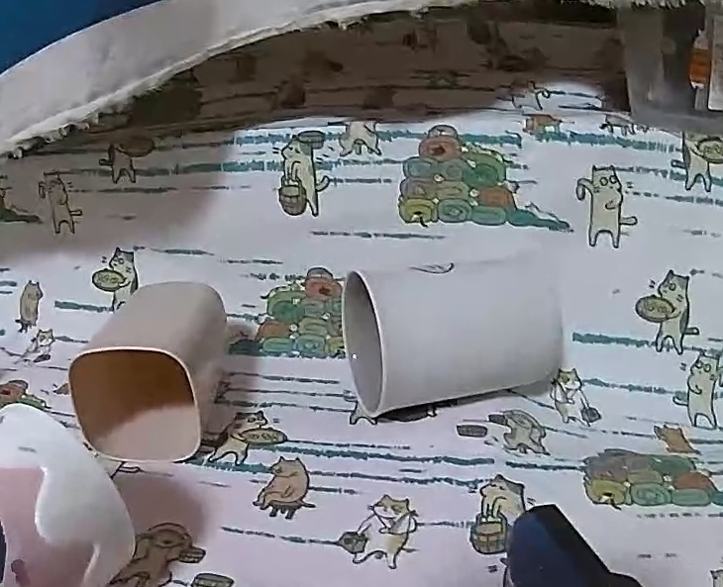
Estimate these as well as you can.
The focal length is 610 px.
Question: What is the distance between the camera and the surface at column 314, row 285?
Answer: Estimated at 41.0cm.

Question: Can you tell if the surface at column 548, row 584 is more than 20cm away from the camera? Answer yes or no.
Answer: No

Question: Camera-to-surface at column 407, row 197 range?
Answer: About 37.9cm from the camera.

Question: How far away from the viewer does the surface at column 257, row 226 sit?
Answer: 40.2cm or so.

Question: Range to the surface at column 556, row 479?
Answer: It's about 27.4cm away.

Question: in the picture how much farther away the surface at column 238, row 98 is than the surface at column 399, row 506
Answer: Just about 20.7cm.

Question: Estimate how far the surface at column 548, row 584 lies from the surface at column 407, row 197 in the physical scene.
Answer: 30.5cm or so.

